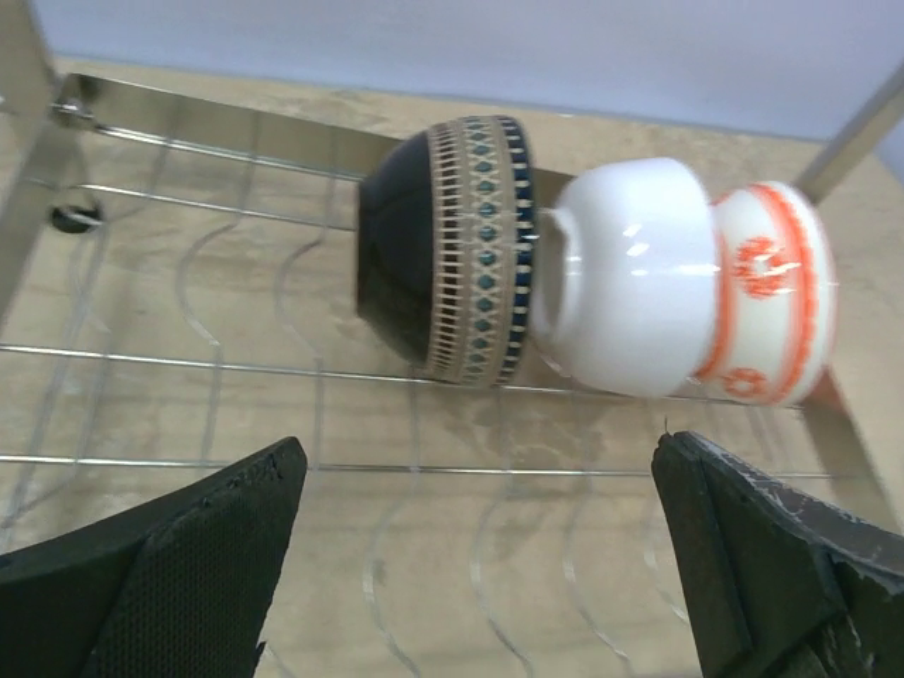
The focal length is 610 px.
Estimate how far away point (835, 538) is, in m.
0.083
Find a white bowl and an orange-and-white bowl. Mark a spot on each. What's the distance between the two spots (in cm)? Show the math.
White bowl: at (625, 293), depth ≈ 23.5 cm
Orange-and-white bowl: at (777, 304), depth ≈ 25.6 cm
Difference across the image ≈ 6.8 cm
Depth difference = 25.6 - 23.5 = 2.1 cm
Total distance = sqrt(difference across the image^2 + depth difference^2) = sqrt(6.8^2 + 2.1^2) = 7.1 cm
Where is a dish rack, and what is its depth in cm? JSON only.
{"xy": [154, 345], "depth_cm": 27.8}
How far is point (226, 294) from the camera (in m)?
0.306
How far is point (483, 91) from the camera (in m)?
0.506
